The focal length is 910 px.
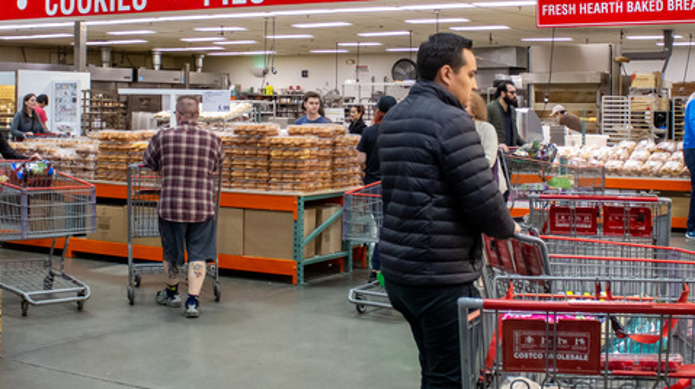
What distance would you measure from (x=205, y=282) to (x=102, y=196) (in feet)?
5.69

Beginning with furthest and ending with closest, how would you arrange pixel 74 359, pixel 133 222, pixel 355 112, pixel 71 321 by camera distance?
pixel 355 112
pixel 133 222
pixel 71 321
pixel 74 359

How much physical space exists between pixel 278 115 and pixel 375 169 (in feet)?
41.0

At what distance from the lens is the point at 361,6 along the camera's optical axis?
13.4 meters

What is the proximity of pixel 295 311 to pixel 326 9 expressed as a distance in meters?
7.80

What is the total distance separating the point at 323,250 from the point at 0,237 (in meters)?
2.96

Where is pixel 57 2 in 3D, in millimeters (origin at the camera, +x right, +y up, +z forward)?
(-4895, 3253, 15140)

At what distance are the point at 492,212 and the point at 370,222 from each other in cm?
430

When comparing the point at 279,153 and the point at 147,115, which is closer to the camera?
the point at 279,153

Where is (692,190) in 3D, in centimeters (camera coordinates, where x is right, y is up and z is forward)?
(402, 4, 1086)

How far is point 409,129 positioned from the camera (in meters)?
3.17

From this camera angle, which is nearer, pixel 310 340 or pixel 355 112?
pixel 310 340

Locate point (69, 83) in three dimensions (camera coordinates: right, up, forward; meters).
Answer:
(-4.44, 1.78, 14.34)

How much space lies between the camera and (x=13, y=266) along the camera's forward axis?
8.51m

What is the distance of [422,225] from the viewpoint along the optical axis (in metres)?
3.12

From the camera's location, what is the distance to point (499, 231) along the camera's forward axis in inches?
123

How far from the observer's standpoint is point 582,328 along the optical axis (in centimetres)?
267

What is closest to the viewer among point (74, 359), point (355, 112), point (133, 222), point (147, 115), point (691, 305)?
point (691, 305)

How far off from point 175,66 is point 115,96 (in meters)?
9.66

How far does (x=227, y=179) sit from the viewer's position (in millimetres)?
8398

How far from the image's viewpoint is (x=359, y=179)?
894cm

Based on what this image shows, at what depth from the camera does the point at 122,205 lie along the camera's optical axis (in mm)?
9078
